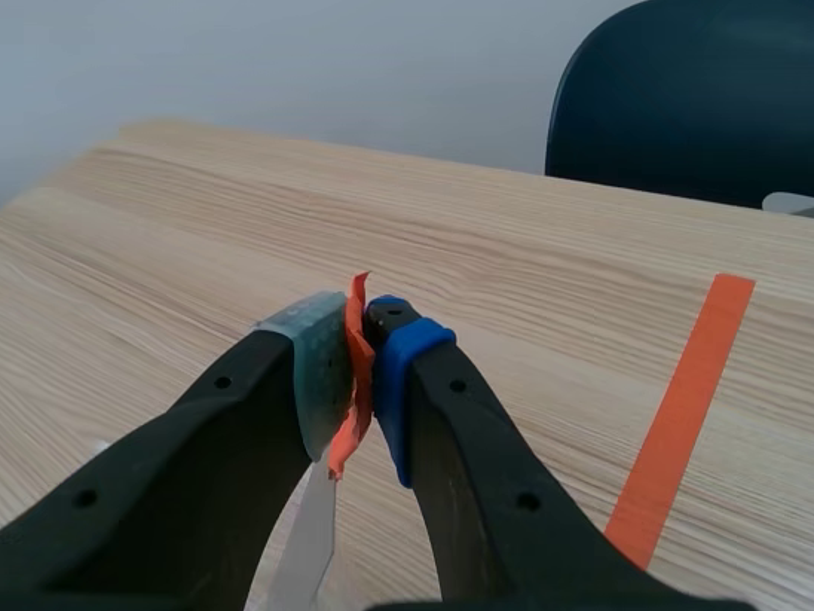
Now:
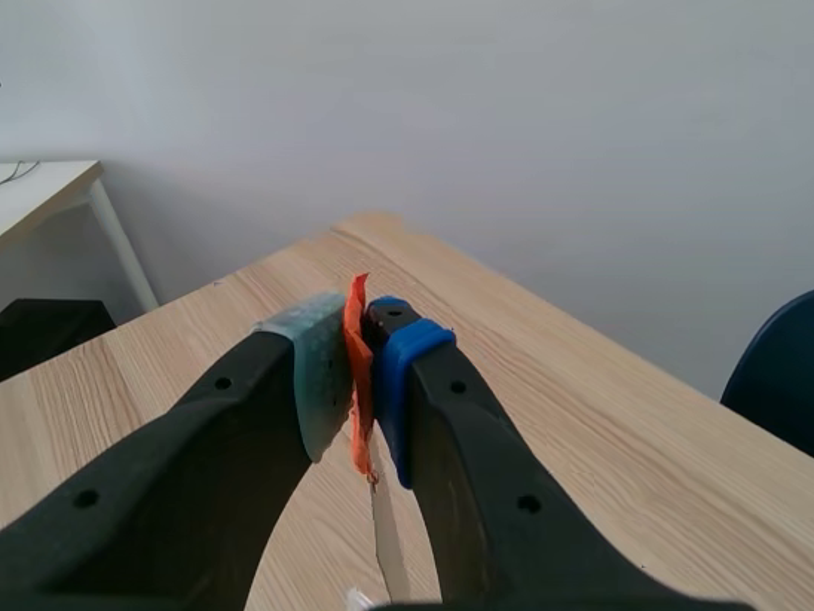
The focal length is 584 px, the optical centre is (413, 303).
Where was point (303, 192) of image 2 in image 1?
[79, 148]
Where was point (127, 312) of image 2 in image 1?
out of view
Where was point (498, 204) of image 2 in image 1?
[297, 102]
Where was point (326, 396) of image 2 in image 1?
on the gripper
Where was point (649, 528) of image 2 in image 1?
[480, 307]
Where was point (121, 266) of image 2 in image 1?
out of view
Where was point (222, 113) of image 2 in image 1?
out of view
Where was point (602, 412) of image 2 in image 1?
[413, 221]
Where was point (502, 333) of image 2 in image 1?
[296, 187]
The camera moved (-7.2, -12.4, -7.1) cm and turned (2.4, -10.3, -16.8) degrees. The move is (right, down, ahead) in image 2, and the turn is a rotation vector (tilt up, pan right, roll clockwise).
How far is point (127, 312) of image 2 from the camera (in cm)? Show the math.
Match in image 1: out of view, so can't triangulate
Estimated depth ~ 136.3 cm
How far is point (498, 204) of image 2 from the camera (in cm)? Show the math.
Match in image 1: (297, 102)
Lens distortion: small
Corrected for the turn = (297, 102) rotated by (-2.4, 10.3, 16.8) degrees = (460, 121)
Shift in y = 121 - 204 = -83 px
Pixels from centre = 121 - 303 = -182 px
Depth = (focal length * move down - pixels from centre * move ahead) / shift = (584 * (-12.4) - (-182) * (-7.1)) / (-83) = (-7241.6 - 1292.2) / (-83) = -8533.8 / (-83) = 102.8 cm
